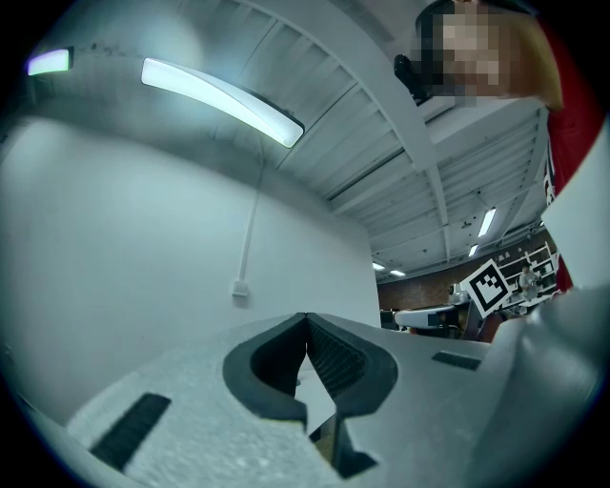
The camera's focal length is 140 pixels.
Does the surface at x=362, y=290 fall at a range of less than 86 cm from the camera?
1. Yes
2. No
2.

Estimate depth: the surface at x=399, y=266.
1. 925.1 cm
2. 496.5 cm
2.

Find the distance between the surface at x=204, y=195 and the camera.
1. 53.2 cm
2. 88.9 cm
2.

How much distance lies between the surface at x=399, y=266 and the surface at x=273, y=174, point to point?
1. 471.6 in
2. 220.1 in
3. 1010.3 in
2.

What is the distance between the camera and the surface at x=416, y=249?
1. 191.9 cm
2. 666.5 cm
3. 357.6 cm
3.

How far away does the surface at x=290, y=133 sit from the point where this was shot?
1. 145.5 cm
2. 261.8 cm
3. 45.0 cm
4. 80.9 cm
4.

